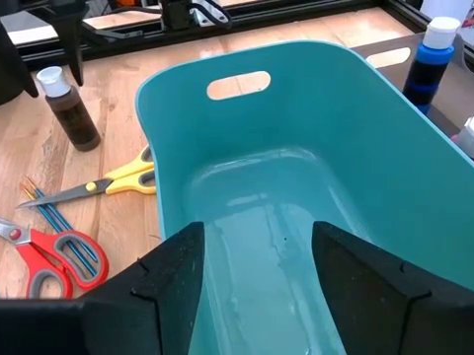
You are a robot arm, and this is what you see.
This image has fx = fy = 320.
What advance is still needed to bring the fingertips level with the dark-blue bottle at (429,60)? About 25.9 cm along the axis.
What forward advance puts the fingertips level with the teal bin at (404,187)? Around 12.1 cm forward.
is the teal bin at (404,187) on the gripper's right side Yep
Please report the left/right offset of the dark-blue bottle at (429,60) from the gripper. Estimate: 20.2 cm right.
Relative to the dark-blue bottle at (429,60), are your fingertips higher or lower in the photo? In the photo, the fingertips appear lower than the dark-blue bottle at (429,60).
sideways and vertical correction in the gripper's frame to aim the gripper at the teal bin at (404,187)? The gripper should go 12.0 cm right and 3.3 cm down.
